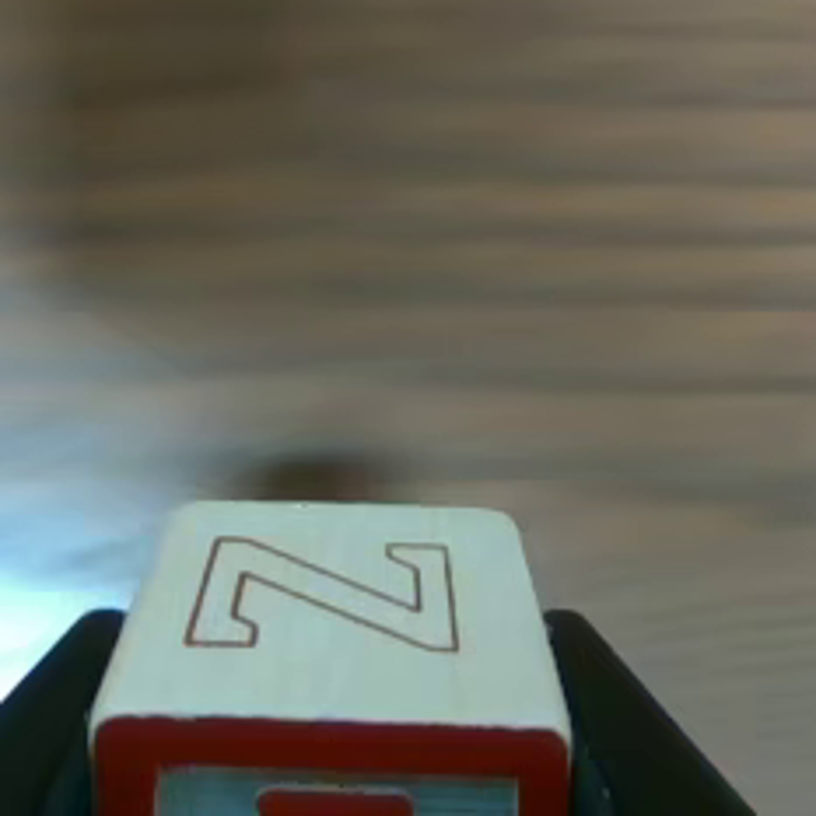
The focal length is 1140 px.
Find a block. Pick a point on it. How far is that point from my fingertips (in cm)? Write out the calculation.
Where the fingertips would meet: at (305, 673), depth ≈ 9.5 cm
Block: at (327, 719), depth ≈ 6.9 cm
Ahead = object depth - fingertip depth = 6.9 - 9.5 = -2.6 cm
Right of the fingertips ≈ 0.2 cm
Down from the fingertips ≈ -0.6 cm
Distance = √(ahead² + right² + down²) = √((-2.6)² + 0.2² + (-0.6)²) = 2.7 cm
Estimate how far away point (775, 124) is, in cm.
18.6
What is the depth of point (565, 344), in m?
0.183
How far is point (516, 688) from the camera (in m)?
0.073
